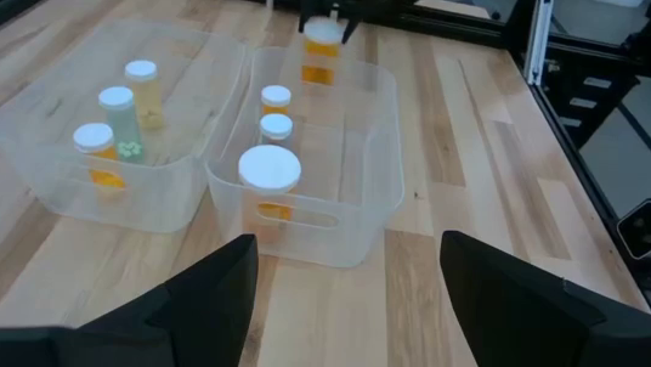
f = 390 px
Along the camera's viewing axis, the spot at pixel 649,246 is 35.4 cm out.
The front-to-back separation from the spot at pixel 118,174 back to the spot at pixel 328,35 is 17.2 cm.
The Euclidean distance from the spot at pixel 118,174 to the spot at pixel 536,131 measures 48.8 cm.
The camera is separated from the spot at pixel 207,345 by 7.1 cm.
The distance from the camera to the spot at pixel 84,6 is 54.7 cm.
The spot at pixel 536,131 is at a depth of 51.5 cm.
